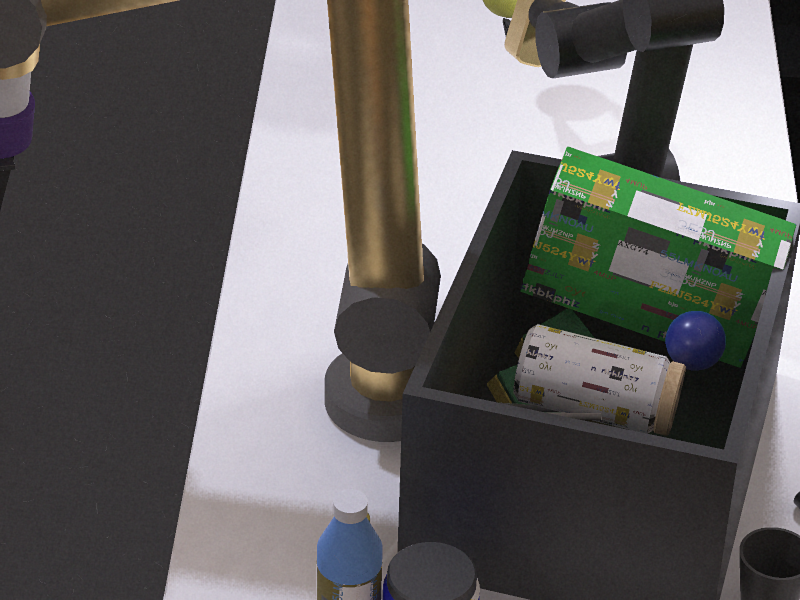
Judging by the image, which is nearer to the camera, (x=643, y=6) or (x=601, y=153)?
(x=643, y=6)

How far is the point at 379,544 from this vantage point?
2.004 m

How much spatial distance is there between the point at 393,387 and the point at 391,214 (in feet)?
0.699

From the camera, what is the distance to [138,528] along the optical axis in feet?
10.459

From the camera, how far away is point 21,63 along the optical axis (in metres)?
2.099

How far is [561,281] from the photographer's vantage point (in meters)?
2.296

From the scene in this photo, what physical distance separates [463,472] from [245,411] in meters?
0.350

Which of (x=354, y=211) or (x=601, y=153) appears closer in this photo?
(x=354, y=211)

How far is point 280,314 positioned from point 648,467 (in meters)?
0.594

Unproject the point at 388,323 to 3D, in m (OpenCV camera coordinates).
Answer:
(-0.011, 0.023, 2.221)

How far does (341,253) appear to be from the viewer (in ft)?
8.376

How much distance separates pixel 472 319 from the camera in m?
2.221

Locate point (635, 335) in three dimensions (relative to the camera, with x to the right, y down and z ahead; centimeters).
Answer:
(24.9, 3.7, 241.4)

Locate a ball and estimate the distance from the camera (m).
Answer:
[695,340], 2.141 m

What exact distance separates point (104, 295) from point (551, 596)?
5.287 feet

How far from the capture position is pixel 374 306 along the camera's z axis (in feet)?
7.250

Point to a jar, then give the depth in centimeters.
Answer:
[598,380], 212.4 centimeters

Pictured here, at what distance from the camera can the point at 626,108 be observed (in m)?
2.341

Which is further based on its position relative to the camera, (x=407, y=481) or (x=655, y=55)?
(x=655, y=55)
